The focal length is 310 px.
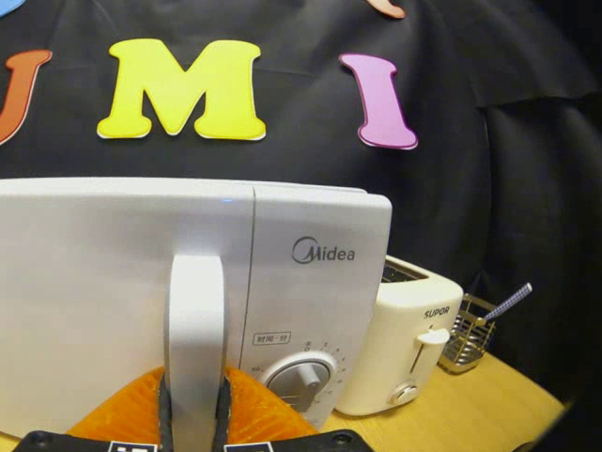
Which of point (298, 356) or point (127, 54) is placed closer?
point (298, 356)

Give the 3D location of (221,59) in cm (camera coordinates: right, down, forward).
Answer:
(-13.7, -40.8, 54.1)

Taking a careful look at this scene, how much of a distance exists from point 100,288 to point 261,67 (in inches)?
24.90

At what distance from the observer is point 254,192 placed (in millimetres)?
118

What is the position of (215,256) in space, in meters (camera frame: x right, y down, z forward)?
(-0.033, 0.014, 0.114)

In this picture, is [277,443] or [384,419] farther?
[384,419]

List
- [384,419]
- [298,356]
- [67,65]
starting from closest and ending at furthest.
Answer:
[298,356], [384,419], [67,65]

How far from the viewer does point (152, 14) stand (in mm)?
473

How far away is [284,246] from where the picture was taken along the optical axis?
0.408ft

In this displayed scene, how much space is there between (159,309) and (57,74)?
655 millimetres

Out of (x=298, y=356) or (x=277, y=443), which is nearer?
(x=277, y=443)

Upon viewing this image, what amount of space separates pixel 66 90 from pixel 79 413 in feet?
2.110

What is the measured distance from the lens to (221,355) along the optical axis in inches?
3.76

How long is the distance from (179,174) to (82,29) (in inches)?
18.95

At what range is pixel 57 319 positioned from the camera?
92mm

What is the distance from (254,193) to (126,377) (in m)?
0.116

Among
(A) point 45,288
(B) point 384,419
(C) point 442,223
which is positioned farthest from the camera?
(C) point 442,223

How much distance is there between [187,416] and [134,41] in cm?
72.4

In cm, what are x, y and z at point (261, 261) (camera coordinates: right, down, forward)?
(-1.6, 1.7, 12.2)

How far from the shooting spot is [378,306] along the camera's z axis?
0.717ft

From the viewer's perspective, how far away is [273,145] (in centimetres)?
58.1

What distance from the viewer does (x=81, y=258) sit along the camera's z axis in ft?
0.307

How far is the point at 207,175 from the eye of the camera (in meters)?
0.543
